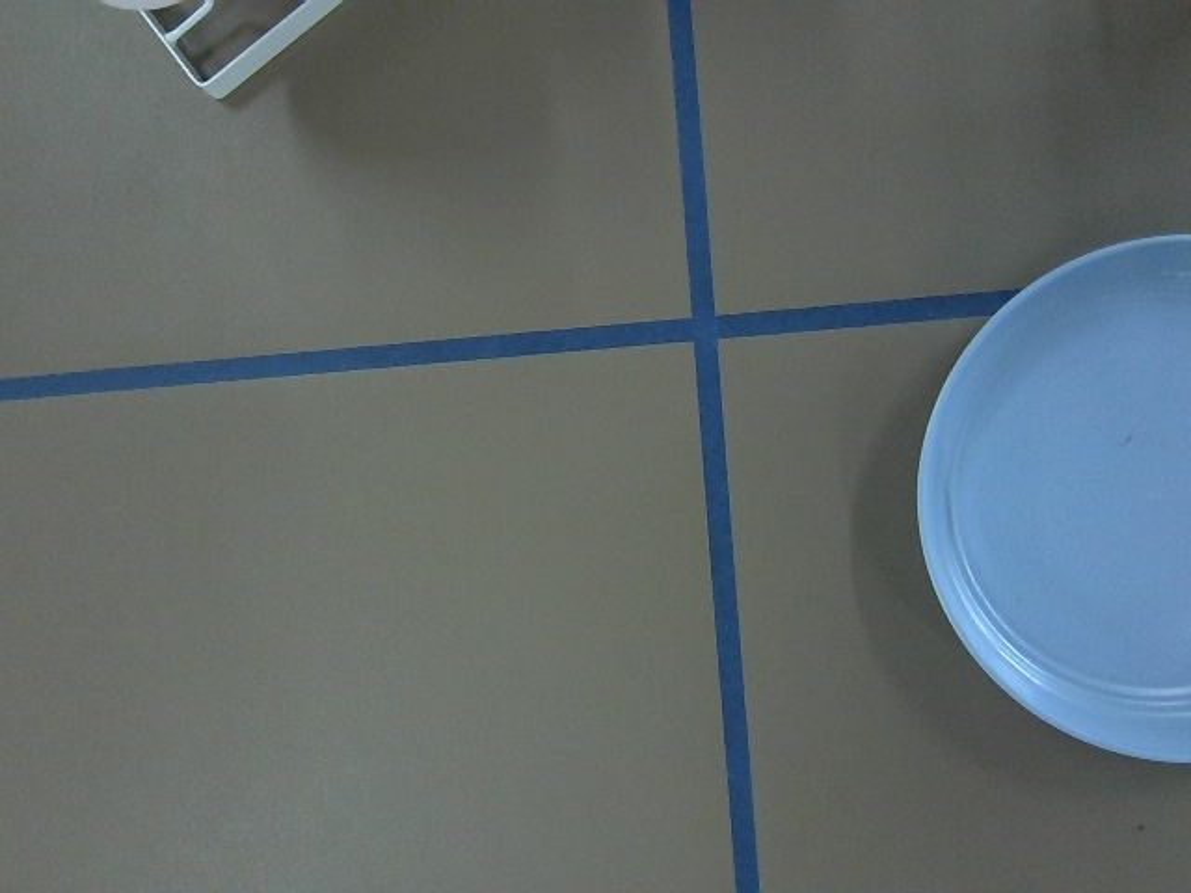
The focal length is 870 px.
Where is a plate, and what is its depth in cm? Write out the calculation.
Location: (1080, 503)
Edges: (1054, 270), (1054, 726)
Size in the image = 726 - 270 = 456 px
Real size ≈ 17.8 cm
Distance = focal length × real size / size in the image = 870 × 17.8 / 456 = 34.0 cm
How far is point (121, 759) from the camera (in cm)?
38.8
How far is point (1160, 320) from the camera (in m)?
0.346
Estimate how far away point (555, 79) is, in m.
0.370
